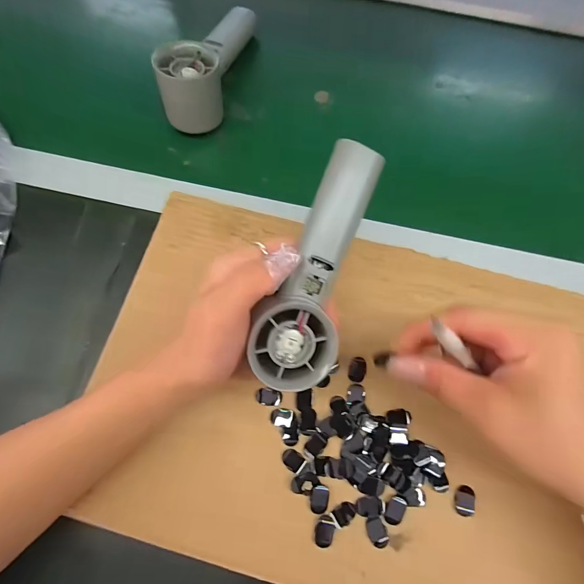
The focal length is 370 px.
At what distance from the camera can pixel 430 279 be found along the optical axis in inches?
12.46

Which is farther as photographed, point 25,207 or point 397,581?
point 25,207

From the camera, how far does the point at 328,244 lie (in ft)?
0.765

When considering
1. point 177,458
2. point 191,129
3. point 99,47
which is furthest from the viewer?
point 99,47

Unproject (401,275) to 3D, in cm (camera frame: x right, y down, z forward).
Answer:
(9.6, -1.3, 31.6)

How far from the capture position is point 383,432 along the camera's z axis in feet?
0.872

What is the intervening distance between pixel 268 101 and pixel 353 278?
0.685 ft

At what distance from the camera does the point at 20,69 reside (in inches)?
28.60

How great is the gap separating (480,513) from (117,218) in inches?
14.76

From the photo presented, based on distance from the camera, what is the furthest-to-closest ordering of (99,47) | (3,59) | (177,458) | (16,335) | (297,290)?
(99,47) > (3,59) > (16,335) > (177,458) > (297,290)

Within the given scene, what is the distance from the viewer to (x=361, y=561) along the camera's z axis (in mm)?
241

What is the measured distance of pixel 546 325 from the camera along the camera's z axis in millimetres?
172

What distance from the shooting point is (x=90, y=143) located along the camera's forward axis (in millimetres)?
886

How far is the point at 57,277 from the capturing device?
1.043 ft

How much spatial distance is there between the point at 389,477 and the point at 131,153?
0.977 m

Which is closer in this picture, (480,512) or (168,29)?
(480,512)

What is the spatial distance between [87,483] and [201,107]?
326mm

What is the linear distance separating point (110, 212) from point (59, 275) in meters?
0.070

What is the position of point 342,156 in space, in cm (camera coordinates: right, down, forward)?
(3.1, -8.3, 22.9)

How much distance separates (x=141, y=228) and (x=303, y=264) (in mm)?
172

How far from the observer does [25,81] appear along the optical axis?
0.744m

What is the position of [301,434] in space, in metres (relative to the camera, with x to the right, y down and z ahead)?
(0.008, 0.107, 0.269)

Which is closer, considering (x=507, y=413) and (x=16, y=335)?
(x=507, y=413)
